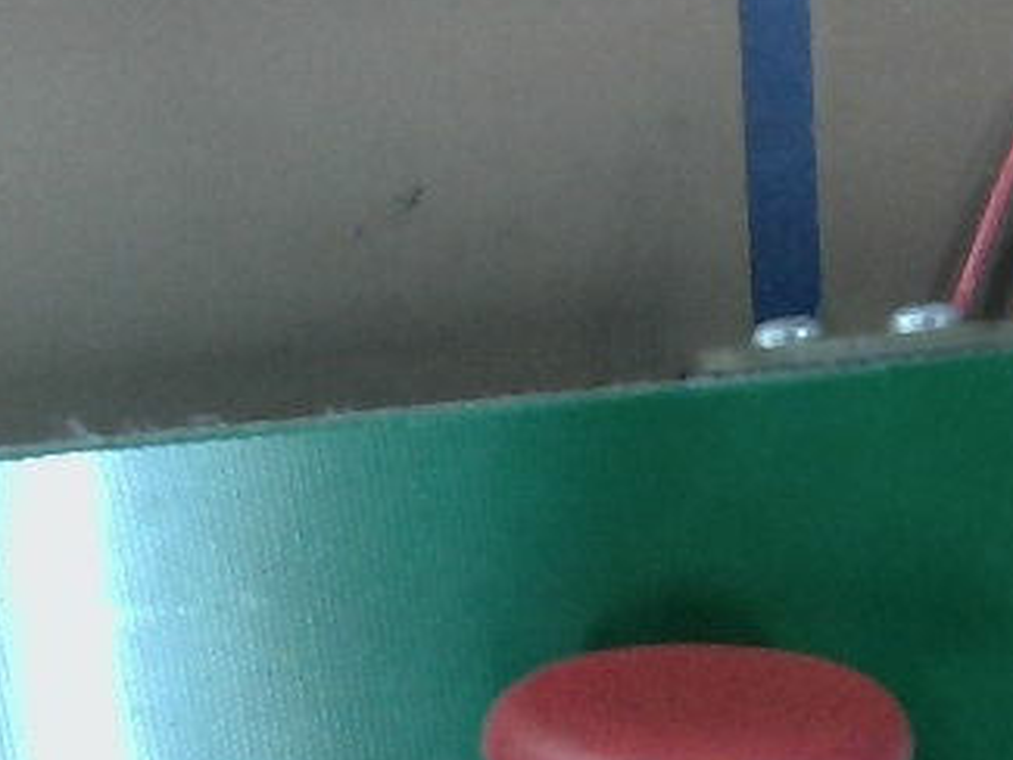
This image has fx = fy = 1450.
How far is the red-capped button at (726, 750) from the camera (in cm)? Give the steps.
Actual size ≈ 4.0 cm
Edge pixels: (484, 750), (911, 750)
Apparent size = 911 − 484 = 427 px
Depth = focal length × actual size ÷ apparent size = 1450 × 4.0 ÷ 427 = 13.6 cm
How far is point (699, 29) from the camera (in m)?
0.21
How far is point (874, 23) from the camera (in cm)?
20.9
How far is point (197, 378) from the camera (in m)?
0.23
